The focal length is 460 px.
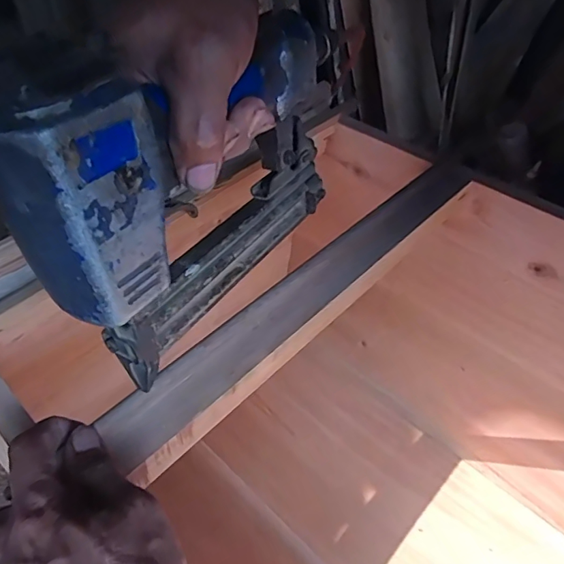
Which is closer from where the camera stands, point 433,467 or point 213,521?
point 213,521

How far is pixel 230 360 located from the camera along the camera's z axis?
0.293m

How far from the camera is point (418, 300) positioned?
1.904ft

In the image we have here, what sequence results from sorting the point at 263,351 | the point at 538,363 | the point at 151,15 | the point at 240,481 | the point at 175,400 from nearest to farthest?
the point at 151,15
the point at 175,400
the point at 263,351
the point at 538,363
the point at 240,481

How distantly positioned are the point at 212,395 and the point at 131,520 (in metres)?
0.099

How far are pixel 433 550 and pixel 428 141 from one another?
1.993 metres

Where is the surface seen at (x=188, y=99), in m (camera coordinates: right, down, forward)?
(-0.039, -0.074, 0.187)

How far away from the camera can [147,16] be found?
0.186 m

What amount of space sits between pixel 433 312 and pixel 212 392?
375mm

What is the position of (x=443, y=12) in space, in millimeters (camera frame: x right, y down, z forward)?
(683, -1178, 2197)

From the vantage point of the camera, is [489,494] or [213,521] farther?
[489,494]

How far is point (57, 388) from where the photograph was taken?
1.437ft

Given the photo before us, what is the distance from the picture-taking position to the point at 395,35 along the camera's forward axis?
214.9cm

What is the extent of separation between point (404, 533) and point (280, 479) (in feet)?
0.549

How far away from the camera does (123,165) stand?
0.540ft

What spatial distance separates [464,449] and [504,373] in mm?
169

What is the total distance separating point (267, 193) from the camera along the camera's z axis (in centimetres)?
31.4

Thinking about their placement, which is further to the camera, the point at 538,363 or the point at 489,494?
the point at 489,494

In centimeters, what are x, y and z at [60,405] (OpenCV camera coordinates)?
(-23.4, 13.1, 45.7)

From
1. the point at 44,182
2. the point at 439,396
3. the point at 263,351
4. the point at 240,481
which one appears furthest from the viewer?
the point at 439,396

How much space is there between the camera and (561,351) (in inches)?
20.05

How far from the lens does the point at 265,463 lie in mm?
620

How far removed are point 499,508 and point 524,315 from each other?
0.306 meters
